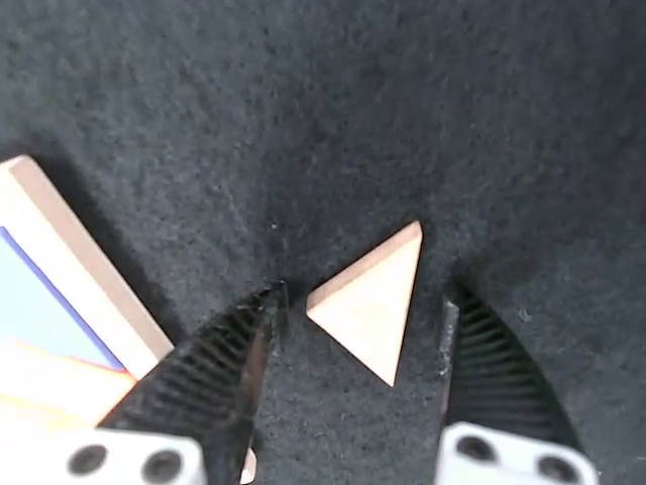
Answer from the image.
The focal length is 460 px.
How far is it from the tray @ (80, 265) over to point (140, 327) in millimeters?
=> 23
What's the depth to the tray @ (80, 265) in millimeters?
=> 105
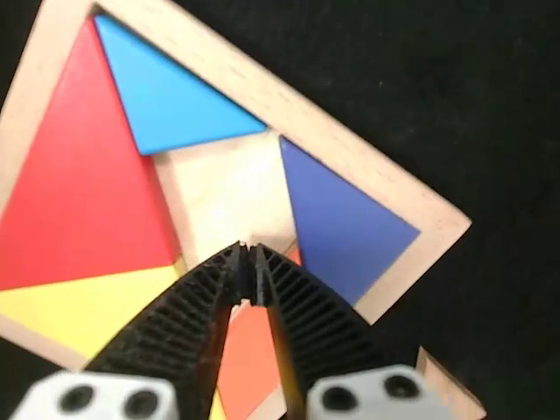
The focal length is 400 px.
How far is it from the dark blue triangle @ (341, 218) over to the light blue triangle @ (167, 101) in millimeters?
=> 55
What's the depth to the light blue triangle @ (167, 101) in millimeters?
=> 98
